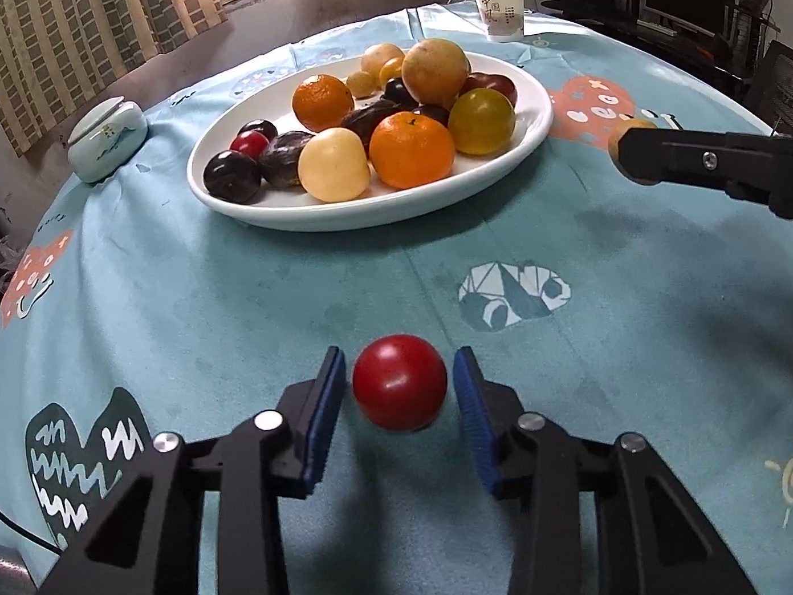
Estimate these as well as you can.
Any idea how wide the red round fruit located at column 401, row 373 is in millimetres? Reply in plain English.
Answer:
The breadth of the red round fruit located at column 401, row 373 is about 30 millimeters.
Report the depth value at the white plate. [millimetres] Reply in plain English.
Answer:
From the look of it, the white plate is 143 millimeters from the camera.
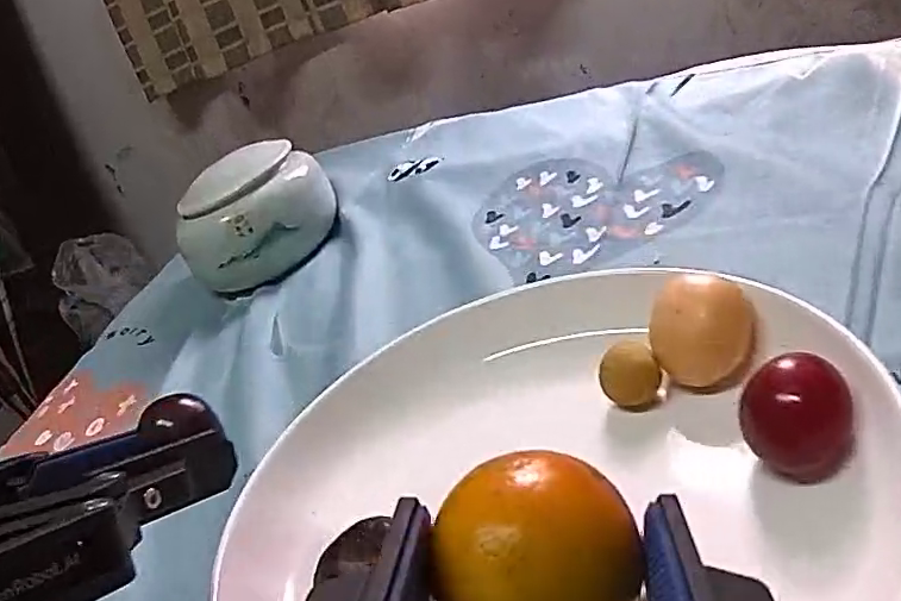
Any idea how wide the tan round fruit located at column 701, row 331 is in millimetres? Reply in plain English.
Answer:
The breadth of the tan round fruit located at column 701, row 331 is about 42 millimeters.
Report the depth value at the tan round fruit located at column 701, row 331. [millimetres] Reply in plain English.
Answer:
From the look of it, the tan round fruit located at column 701, row 331 is 281 millimeters from the camera.
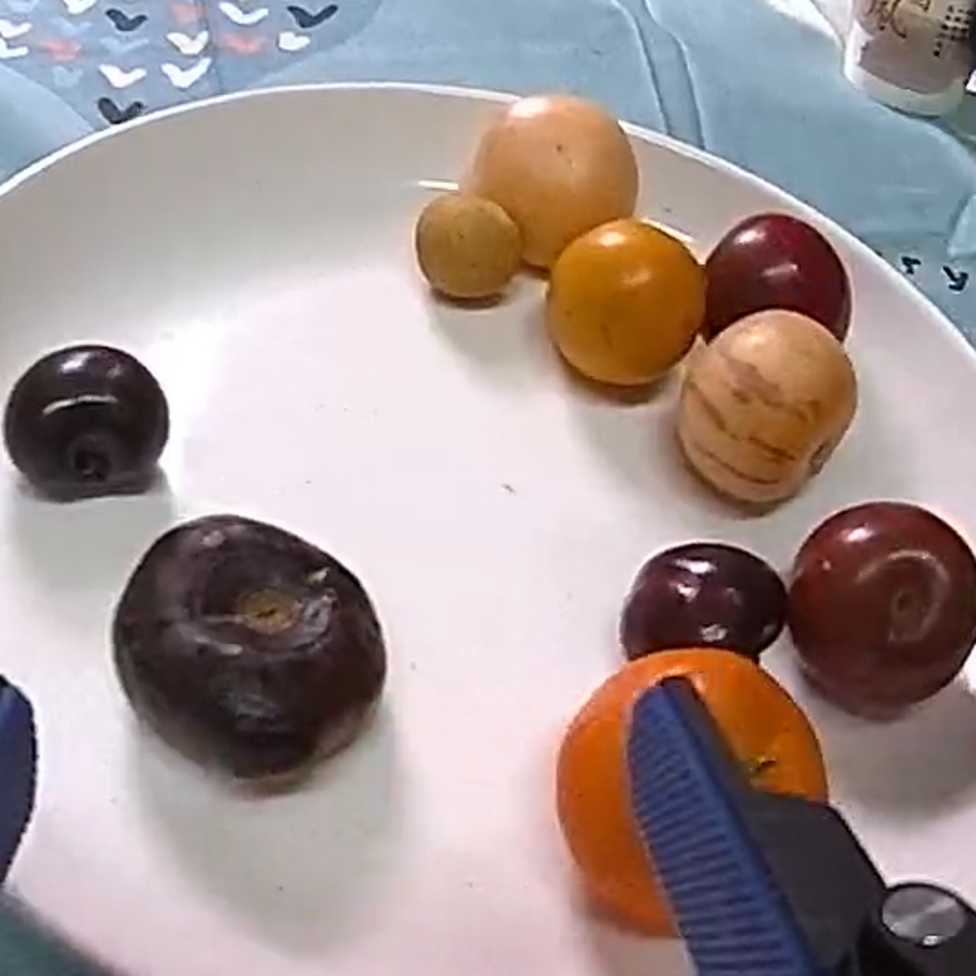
Any idea how wide the small orange fruit located at column 624, row 285 is in millimetres? Reply in plain English.
Answer:
The breadth of the small orange fruit located at column 624, row 285 is about 35 millimeters.
Report the depth value at the white plate. [millimetres] Reply in plain English.
Answer:
From the look of it, the white plate is 164 millimeters from the camera.
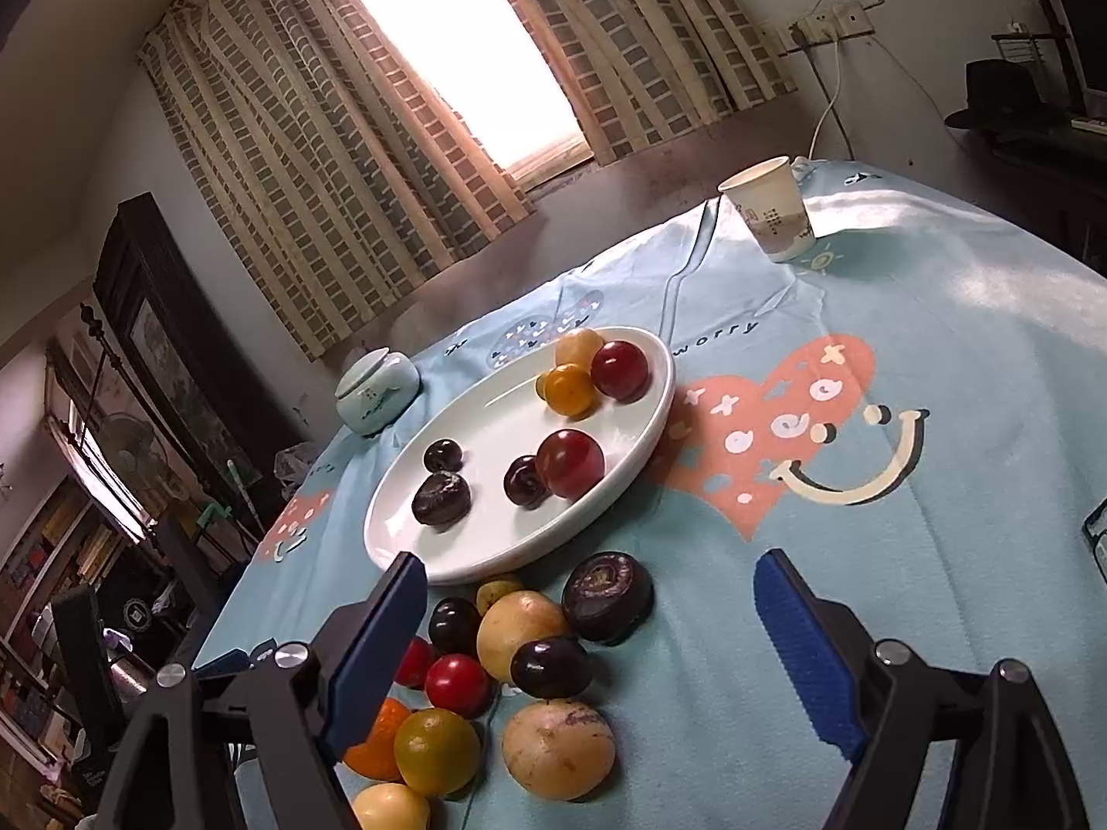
Any idea how wide the orange fruit located at column 567, row 387 is in millimetres? Reply in plain English.
Answer:
The breadth of the orange fruit located at column 567, row 387 is about 35 millimeters.
Report the depth value at the plate. [millimetres] Reply in plain English.
Answer:
From the look of it, the plate is 418 millimeters from the camera.
